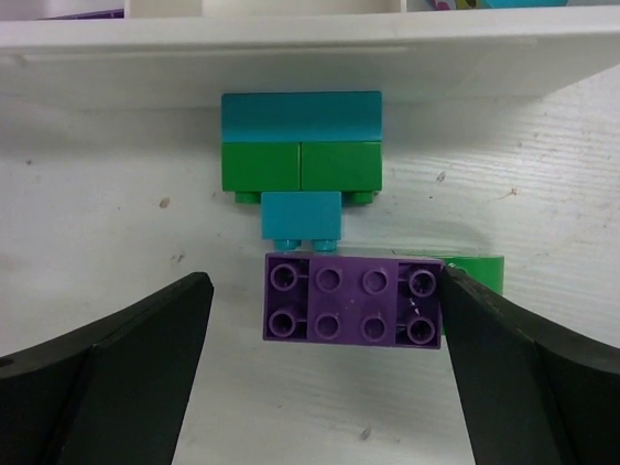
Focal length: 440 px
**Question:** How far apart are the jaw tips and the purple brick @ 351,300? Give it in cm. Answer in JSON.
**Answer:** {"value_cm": 1.3}

